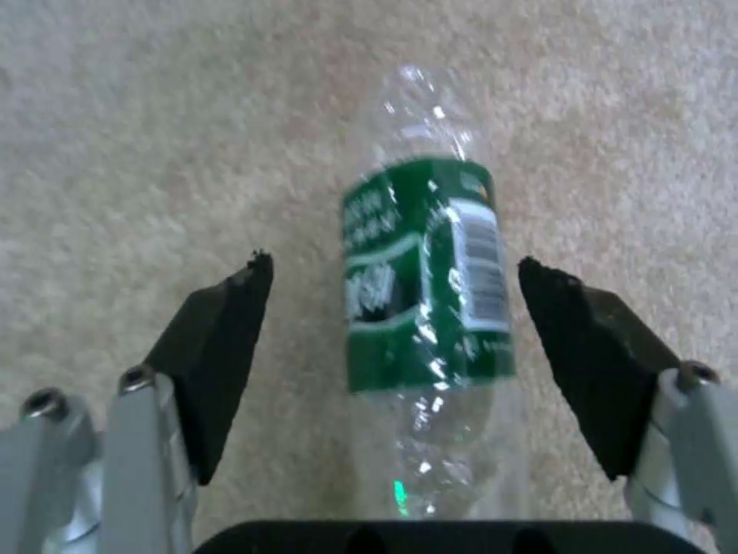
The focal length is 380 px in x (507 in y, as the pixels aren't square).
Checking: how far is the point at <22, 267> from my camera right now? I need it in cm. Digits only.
13.8
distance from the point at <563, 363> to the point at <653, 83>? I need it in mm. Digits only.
200
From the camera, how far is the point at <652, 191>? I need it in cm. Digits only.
20.2
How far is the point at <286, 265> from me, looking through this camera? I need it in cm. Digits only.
15.5
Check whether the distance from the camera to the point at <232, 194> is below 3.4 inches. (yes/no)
No.
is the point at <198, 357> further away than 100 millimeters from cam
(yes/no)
No.
